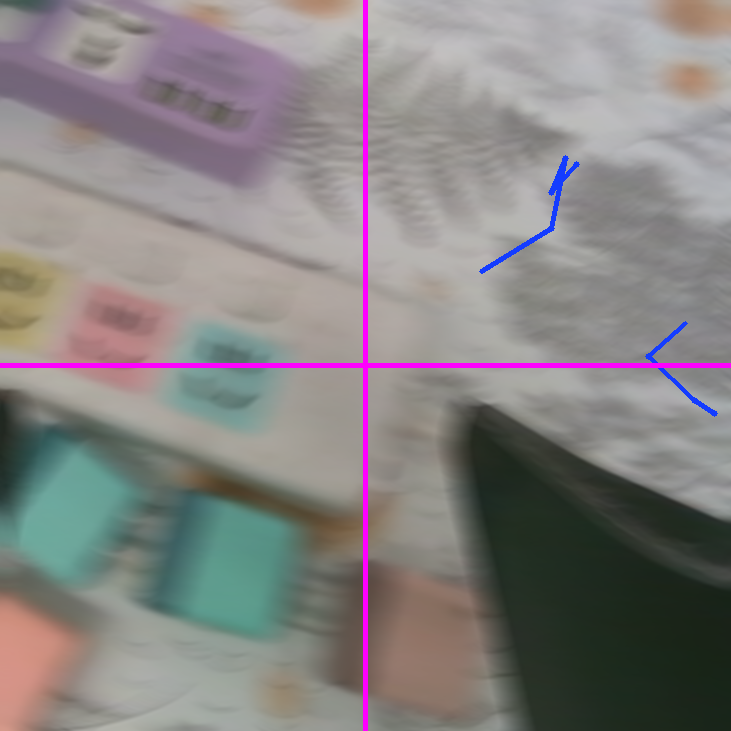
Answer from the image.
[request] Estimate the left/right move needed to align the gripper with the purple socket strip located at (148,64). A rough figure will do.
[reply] 39 mm to the left.
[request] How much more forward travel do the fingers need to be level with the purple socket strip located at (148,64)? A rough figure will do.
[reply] Roughly 209 mm.
